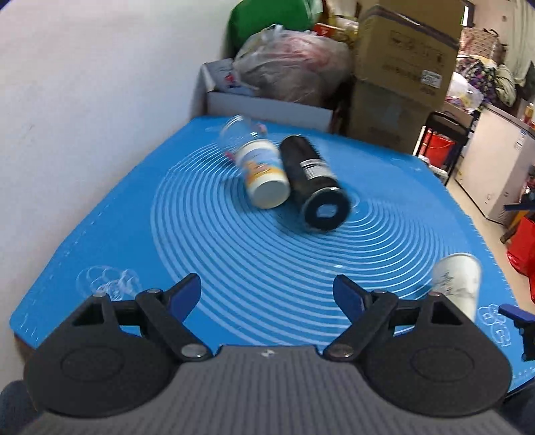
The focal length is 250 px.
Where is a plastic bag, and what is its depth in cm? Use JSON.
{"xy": [288, 65], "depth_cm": 64.0}
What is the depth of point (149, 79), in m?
0.392
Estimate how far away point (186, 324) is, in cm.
20.0
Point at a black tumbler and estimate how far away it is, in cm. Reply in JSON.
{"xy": [324, 204], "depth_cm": 30.0}
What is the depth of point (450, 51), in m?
0.423
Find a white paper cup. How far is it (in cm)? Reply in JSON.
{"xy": [455, 277], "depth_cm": 20.2}
